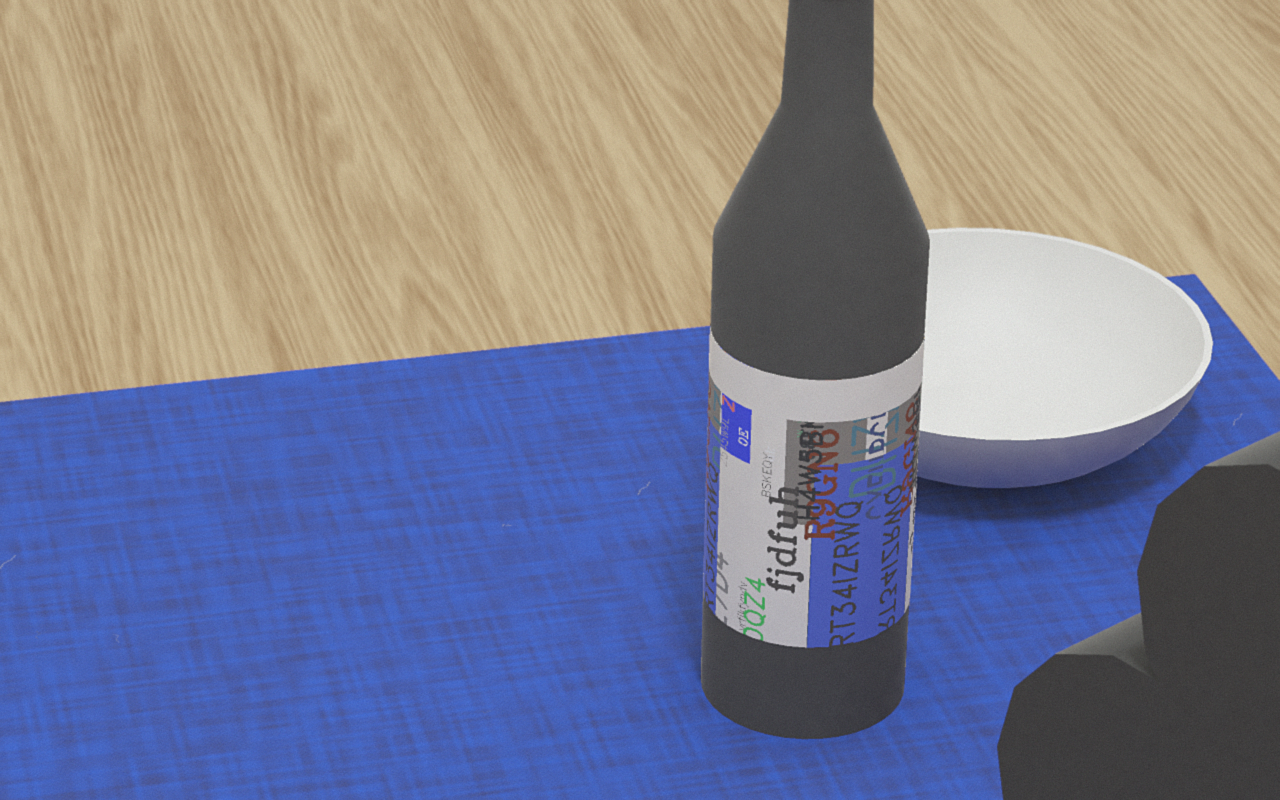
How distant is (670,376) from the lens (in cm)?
169.2

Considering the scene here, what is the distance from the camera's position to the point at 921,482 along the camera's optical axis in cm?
161.8

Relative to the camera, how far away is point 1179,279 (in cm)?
177.5

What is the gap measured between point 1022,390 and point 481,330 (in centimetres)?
150.2

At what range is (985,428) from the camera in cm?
164.9

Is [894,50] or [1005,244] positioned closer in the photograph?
[1005,244]

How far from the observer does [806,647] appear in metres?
1.438

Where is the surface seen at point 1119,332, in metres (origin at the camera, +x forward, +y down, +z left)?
(1.679, -0.028, -0.201)

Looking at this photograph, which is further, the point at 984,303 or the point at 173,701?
the point at 984,303

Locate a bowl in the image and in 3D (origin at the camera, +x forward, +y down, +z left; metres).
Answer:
(1047, 358), at (1.690, -0.018, -0.172)

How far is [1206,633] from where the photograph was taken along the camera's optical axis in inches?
41.87

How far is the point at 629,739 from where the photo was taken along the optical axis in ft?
4.777

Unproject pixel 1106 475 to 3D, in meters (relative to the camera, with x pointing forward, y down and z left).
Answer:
(1.626, 0.031, -0.190)

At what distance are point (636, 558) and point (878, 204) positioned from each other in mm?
248

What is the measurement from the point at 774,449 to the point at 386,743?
18.3cm

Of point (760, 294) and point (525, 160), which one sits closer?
point (760, 294)

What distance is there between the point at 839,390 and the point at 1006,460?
7.50 inches

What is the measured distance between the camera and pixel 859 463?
1404 mm
